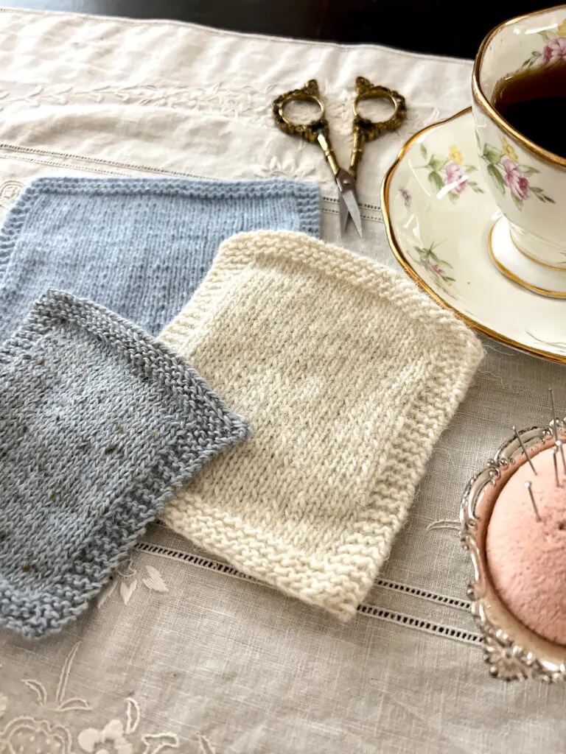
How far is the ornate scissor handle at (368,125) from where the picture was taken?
15.2 inches.

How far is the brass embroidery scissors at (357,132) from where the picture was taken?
15.1 inches.

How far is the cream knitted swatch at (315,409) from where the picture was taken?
11.8 inches.

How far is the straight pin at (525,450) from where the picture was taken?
10.3 inches.

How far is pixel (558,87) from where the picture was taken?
12.1 inches.

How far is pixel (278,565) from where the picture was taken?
10.8 inches.

